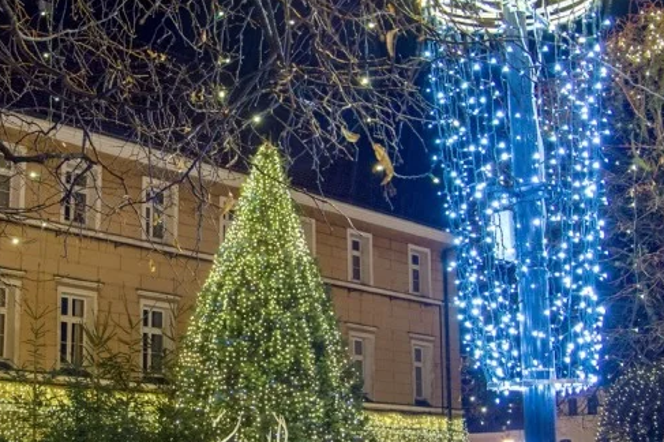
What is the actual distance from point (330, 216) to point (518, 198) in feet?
104

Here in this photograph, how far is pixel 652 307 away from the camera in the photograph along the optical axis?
1682 cm

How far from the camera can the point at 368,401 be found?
128 ft

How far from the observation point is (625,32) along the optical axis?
16277mm

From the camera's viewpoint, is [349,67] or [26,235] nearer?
[349,67]

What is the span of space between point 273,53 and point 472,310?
2797 millimetres

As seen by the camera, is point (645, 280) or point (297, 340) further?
point (297, 340)

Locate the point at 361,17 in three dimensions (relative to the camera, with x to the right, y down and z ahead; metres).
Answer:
(0.20, -1.40, 7.59)

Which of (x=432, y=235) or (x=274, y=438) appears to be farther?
(x=432, y=235)

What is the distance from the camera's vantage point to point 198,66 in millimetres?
9465

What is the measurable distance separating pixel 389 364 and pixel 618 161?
2501 cm

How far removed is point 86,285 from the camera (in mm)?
30913

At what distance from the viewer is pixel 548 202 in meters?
8.52

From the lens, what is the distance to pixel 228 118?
25.5 ft

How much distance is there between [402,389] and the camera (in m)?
41.2

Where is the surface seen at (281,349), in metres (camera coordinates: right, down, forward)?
(-1.00, 2.56, 21.52)

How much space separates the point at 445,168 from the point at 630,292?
8523 mm

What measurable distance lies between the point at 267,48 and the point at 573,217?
2675 millimetres

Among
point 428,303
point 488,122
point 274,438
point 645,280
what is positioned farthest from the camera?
point 428,303

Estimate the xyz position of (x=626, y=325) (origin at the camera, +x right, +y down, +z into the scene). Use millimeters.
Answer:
(5354, 1921, 20377)

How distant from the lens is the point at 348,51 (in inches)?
298

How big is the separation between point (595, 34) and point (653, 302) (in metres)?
8.30

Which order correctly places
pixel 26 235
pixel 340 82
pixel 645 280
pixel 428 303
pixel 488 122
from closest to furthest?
1. pixel 340 82
2. pixel 488 122
3. pixel 645 280
4. pixel 26 235
5. pixel 428 303
